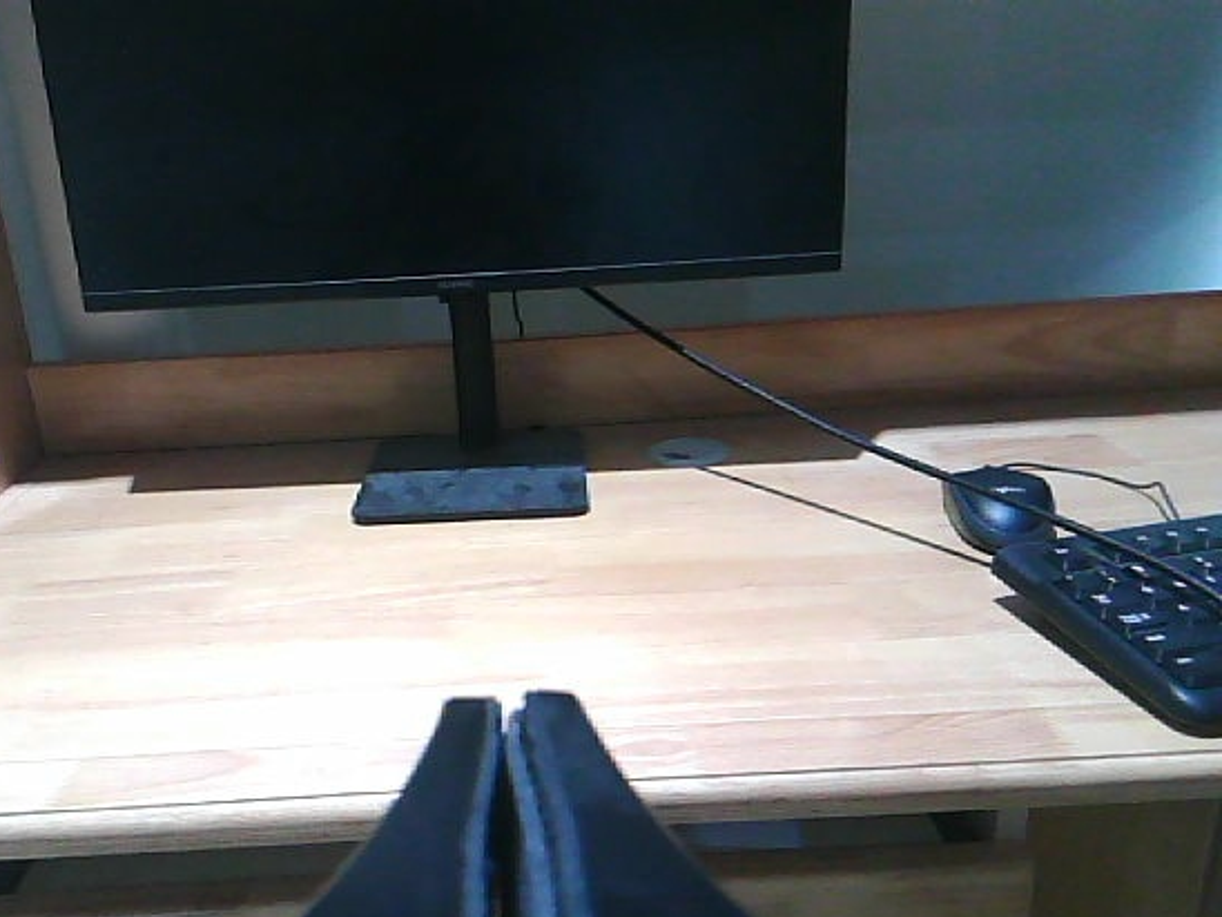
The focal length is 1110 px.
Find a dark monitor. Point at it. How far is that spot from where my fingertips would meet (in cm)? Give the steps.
Where the fingertips would meet: at (509, 772), depth: about 12.0 cm
Dark monitor: at (440, 137), depth: about 76.6 cm
Ahead = object depth - fingertip depth = 76.6 - 12.0 = 64.6 cm
Right of the fingertips: about -4.7 cm
Down from the fingertips: about -27.7 cm
Straight-line distance = sqrt(ahead^2 + right^2 + down^2) = sqrt(64.6^2 + (-4.7)^2 + (-27.7)^2) = 70.4 cm
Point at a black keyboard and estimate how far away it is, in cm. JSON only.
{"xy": [1133, 623], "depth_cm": 54.8}
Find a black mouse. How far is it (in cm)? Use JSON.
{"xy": [995, 505], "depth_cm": 71.1}
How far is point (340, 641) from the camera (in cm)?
64.2
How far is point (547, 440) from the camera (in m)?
0.930
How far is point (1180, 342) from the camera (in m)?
0.964
